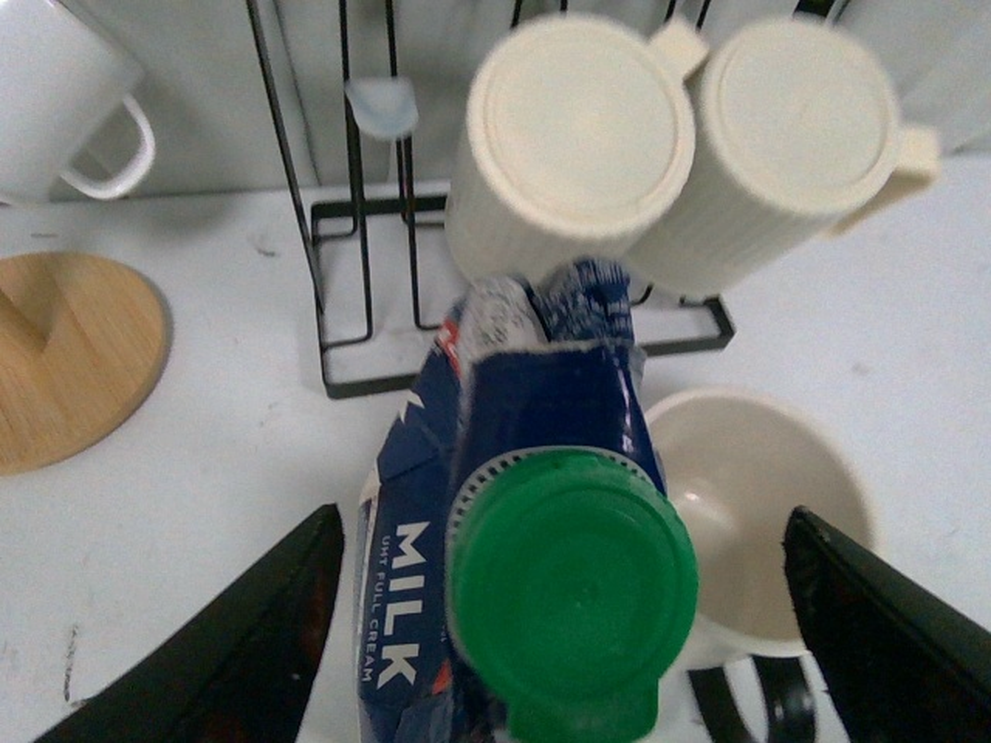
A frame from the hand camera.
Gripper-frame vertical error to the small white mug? up: 2.0 inches
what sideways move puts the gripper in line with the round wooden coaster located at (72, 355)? left: 8.3 inches
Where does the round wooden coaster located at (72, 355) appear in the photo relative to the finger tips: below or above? above
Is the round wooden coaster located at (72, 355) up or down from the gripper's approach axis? down
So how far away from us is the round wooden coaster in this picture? about 11.5 inches
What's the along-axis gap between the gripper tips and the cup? about 5.0 inches
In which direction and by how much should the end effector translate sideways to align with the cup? right: 4.0 inches
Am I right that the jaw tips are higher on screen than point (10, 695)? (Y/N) Y
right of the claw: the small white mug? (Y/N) N
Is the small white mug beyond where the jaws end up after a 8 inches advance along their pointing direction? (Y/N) N
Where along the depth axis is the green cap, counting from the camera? about 2.7 inches
